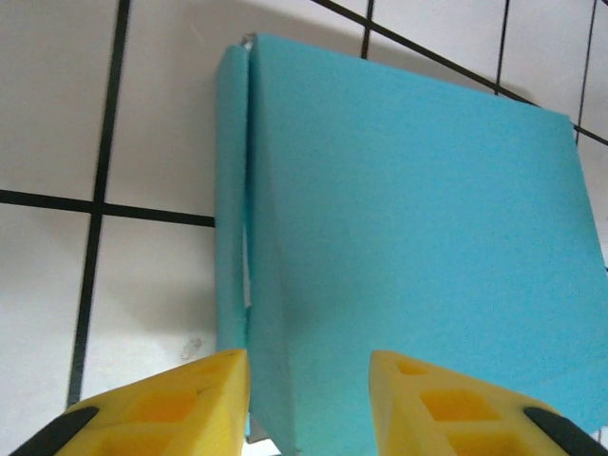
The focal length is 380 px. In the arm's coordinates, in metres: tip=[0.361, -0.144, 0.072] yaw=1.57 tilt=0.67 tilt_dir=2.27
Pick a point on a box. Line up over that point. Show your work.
Box: at (408, 238)
Spot straight below the gripper: (264, 338)
Gap right in the image ≈ 0.057 m
Gap up in the image ≈ 0.029 m
Image right, in the arm's axes = (cos(yaw), sin(yaw)) = (cos(1.57), sin(1.57)) = (0.001, 1.000)
Image up, in the arm's axes = (-sin(yaw), cos(yaw)) = (-1.000, 0.001)
Move = gap right × image right + gap up × image up = 0.057 × (0.001, 1.000) + 0.029 × (-1.000, 0.001) = (-0.029, 0.057) m
New position = tip + move = (0.361, -0.144) + (-0.029, 0.057) = (0.332, -0.087) m
Distance to move = √((-0.029)² + 0.057²) = 0.064 m
Lined up before moving (within 0.02 m)? 0.064 ≥ 0.02, so no
